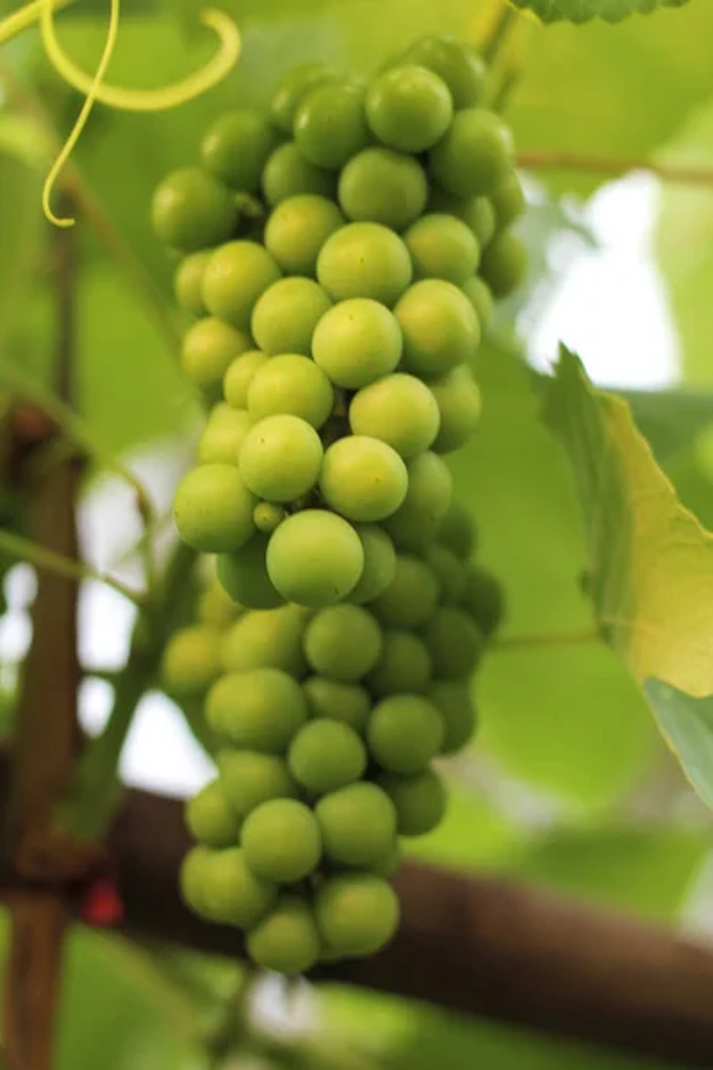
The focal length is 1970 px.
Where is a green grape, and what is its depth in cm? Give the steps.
Pixel: (257, 708)
Edge pixels: (205, 703), (305, 714)
Span in the image = √((305 - 205)² + (714 - 703)²) = 101 px
Real span ≈ 1.7 cm
Depth = focal length · real span / span in the image = 1970 · 1.7 / 101 = 33.2 cm
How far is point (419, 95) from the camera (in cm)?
32.0
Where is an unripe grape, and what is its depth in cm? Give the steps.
Pixel: (435, 327)
Edge pixels: (432, 279), (439, 373)
Span in the image = √((439 - 432)² + (373 - 279)²) = 94 px
Real span ≈ 1.5 cm
Depth = focal length · real span / span in the image = 1970 · 1.5 / 94 = 31.4 cm
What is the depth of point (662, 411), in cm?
40.6
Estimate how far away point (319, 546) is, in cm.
29.0
